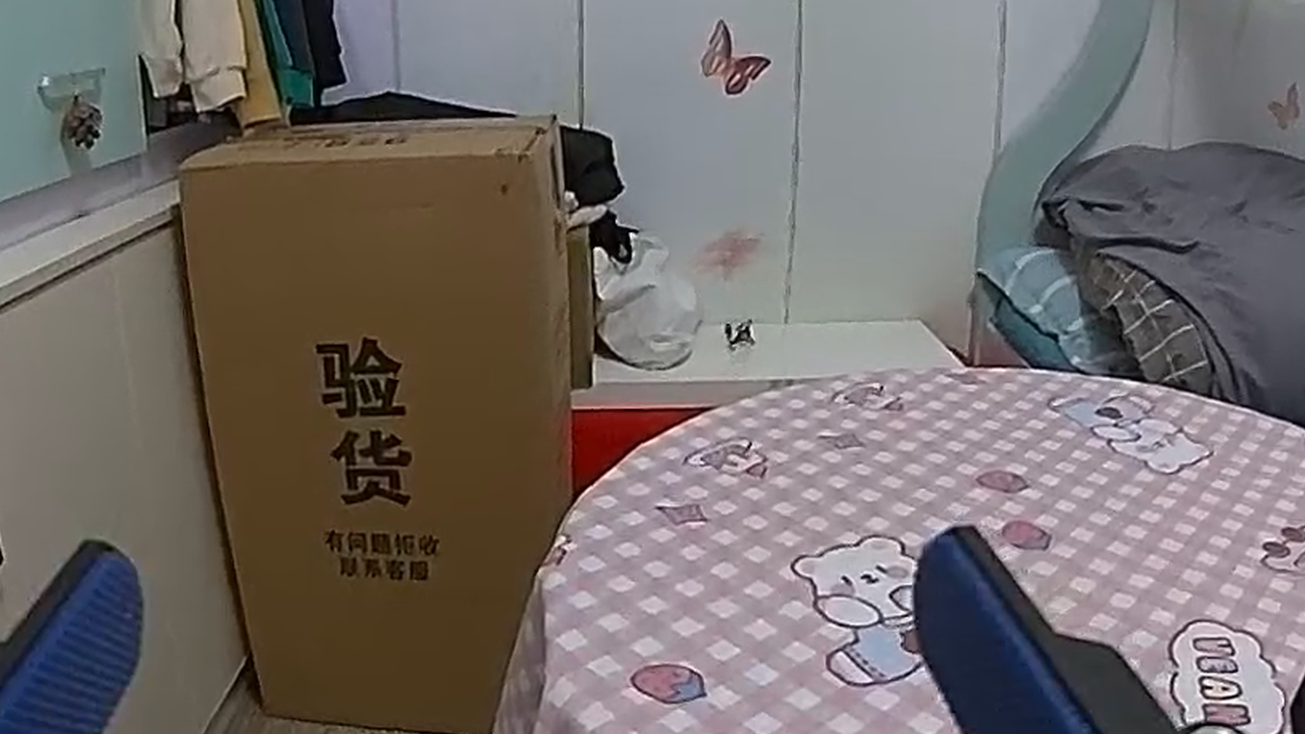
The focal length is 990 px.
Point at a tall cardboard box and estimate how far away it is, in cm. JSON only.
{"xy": [375, 281], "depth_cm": 114.5}
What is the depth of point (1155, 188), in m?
1.455
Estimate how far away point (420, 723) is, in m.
1.310
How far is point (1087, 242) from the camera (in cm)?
145.7
